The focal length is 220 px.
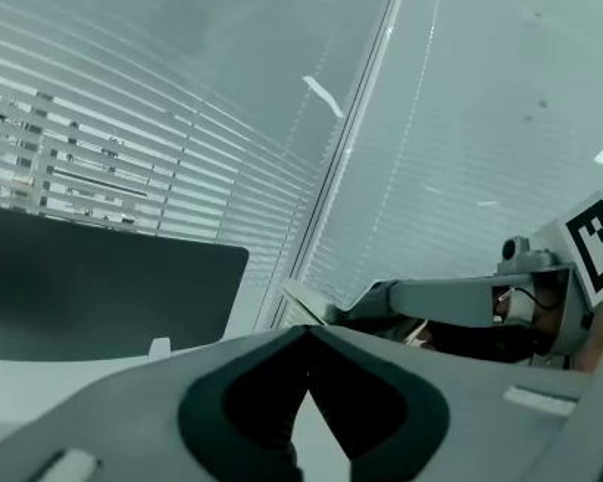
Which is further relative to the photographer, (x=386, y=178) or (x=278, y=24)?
(x=386, y=178)

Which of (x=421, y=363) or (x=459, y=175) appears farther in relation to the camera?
(x=459, y=175)

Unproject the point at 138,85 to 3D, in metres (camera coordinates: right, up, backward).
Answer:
(-0.237, 0.218, -0.233)

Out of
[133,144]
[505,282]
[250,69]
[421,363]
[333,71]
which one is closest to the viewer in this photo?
[421,363]

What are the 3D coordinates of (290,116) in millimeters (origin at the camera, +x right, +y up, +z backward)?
(-26, 287, -465)

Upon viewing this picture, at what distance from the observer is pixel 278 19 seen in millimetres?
329

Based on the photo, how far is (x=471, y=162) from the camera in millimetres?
421

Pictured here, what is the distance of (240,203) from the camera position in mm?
457

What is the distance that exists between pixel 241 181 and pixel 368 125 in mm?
422

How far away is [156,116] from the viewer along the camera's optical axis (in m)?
0.27

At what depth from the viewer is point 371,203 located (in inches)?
22.65

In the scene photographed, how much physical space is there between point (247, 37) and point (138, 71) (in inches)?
8.33

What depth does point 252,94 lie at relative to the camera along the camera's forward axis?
37.5cm

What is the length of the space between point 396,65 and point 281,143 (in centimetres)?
47.9

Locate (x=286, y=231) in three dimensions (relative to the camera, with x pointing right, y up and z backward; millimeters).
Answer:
(-42, 26, -596)

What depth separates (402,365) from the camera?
0.219 feet

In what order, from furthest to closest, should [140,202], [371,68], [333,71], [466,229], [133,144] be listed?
1. [371,68]
2. [333,71]
3. [466,229]
4. [140,202]
5. [133,144]

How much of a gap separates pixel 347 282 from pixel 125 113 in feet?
1.96

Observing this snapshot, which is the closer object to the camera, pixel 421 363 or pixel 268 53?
pixel 421 363

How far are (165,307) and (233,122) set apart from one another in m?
0.36

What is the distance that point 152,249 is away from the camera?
29.7cm

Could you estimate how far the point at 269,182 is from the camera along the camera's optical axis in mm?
496

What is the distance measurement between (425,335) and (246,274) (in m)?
0.44
